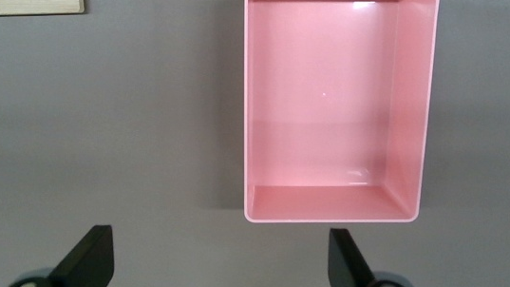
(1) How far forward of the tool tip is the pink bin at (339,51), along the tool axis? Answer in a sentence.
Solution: Counting only the direction the gripper points, the pink bin at (339,51) is ahead of the jaw tips by 40.7 centimeters.
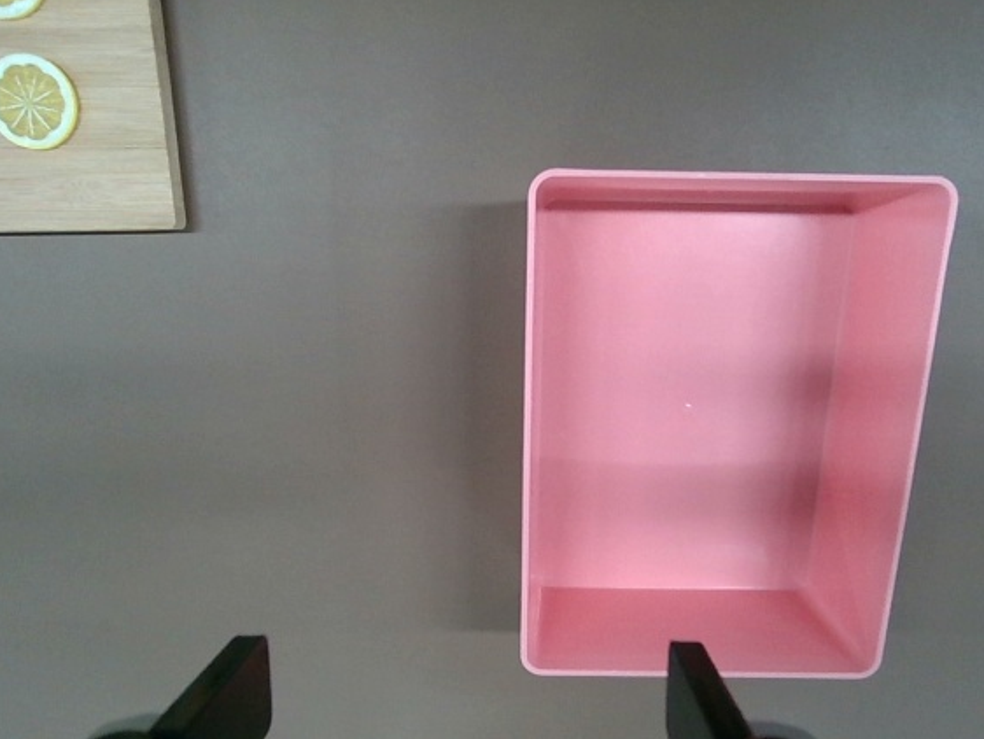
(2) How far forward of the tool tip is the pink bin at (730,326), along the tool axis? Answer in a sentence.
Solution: Counting only the direction the gripper points, the pink bin at (730,326) is ahead of the jaw tips by 33.8 centimeters.
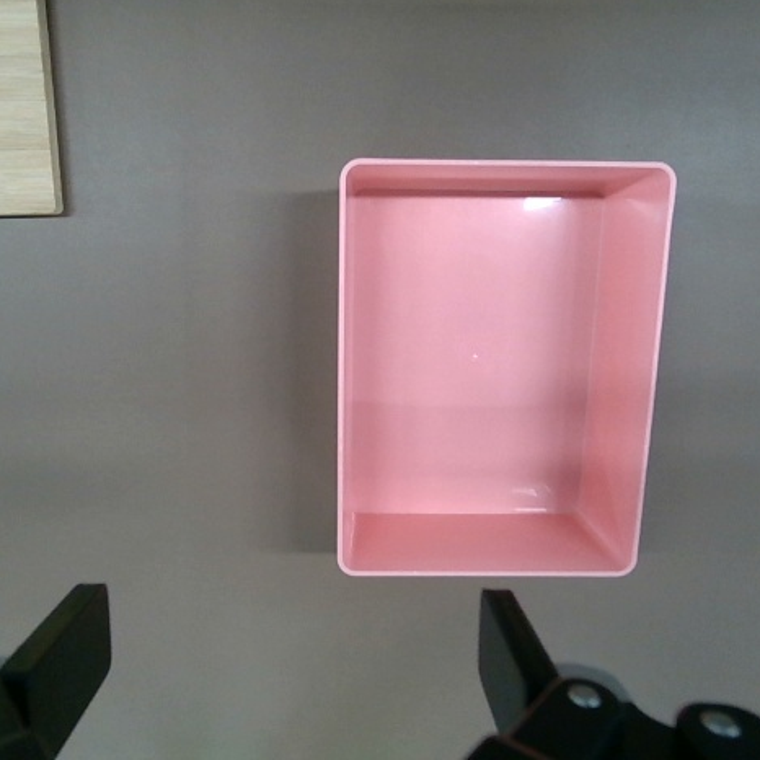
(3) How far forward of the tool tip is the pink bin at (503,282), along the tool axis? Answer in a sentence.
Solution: Counting only the direction the gripper points, the pink bin at (503,282) is ahead of the jaw tips by 40.6 centimeters.
